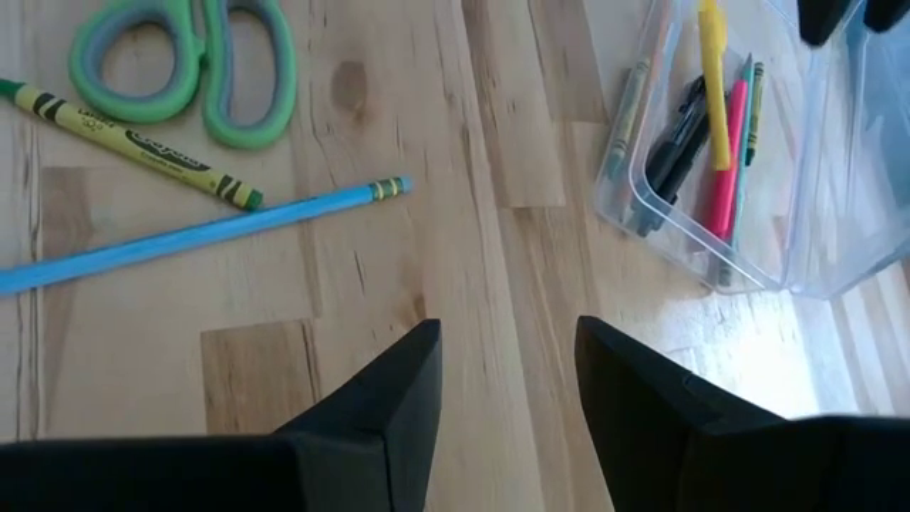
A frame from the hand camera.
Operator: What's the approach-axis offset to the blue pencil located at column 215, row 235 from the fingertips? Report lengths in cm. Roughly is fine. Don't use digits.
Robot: Seven centimetres.
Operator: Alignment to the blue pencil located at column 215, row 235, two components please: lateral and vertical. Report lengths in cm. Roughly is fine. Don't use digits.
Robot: Ten centimetres to the left, zero centimetres up.
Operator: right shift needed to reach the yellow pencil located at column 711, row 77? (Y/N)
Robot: Y.
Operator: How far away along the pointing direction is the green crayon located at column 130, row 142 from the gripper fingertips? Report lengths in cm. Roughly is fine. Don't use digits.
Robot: Seven centimetres.
